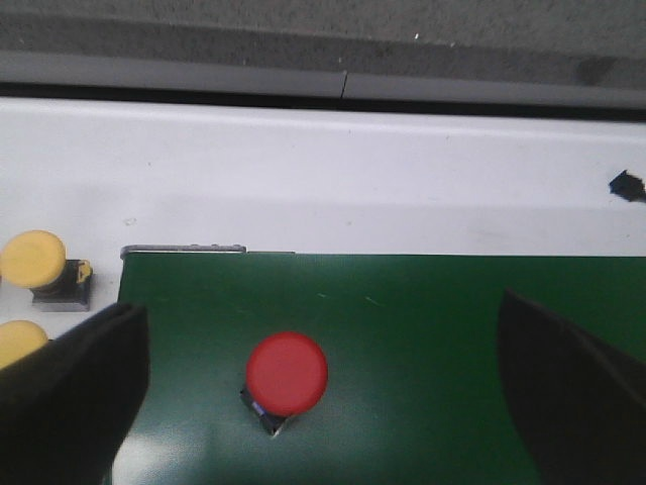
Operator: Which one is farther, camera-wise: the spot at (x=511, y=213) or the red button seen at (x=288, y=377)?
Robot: The spot at (x=511, y=213), I'd say.
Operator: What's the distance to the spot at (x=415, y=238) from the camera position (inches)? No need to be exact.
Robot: Depth: 17 in.
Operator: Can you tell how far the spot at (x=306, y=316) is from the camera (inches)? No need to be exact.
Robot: About 13 in.
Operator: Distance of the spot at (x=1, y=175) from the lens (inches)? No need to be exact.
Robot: The spot at (x=1, y=175) sits about 16 in away.
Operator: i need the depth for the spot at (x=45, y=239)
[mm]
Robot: 312 mm or so.
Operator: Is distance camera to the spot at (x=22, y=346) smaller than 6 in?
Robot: Nope.
